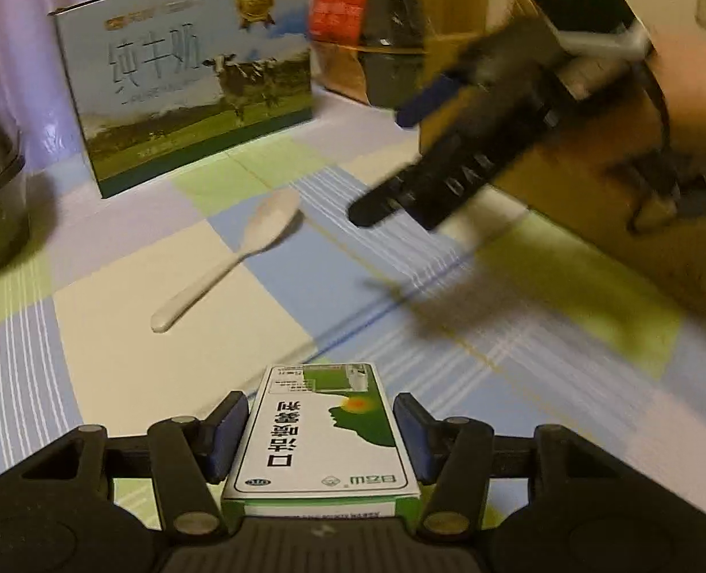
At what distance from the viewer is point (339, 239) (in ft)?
1.07

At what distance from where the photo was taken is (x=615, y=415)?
0.21m

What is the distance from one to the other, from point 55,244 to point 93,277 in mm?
81

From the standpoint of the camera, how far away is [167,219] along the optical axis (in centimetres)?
34.6

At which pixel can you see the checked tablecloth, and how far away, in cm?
(44, 346), 23.7 cm

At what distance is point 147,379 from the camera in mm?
227

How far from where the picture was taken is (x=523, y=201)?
373 mm

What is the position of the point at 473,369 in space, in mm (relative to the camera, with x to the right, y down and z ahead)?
(71, 48, 242)

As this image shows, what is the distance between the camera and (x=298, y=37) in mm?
421

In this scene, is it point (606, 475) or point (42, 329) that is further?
point (42, 329)

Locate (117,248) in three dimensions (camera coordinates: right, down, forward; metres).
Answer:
(-0.193, -0.032, 0.315)

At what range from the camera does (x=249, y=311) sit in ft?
0.89

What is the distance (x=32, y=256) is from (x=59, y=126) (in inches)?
40.10

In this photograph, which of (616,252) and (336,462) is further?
(616,252)

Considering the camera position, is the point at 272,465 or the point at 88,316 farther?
the point at 88,316

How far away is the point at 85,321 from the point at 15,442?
0.331 ft

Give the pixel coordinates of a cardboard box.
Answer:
[640, 208]

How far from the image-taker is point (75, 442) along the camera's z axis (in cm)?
7.7

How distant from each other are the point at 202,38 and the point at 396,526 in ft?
1.41
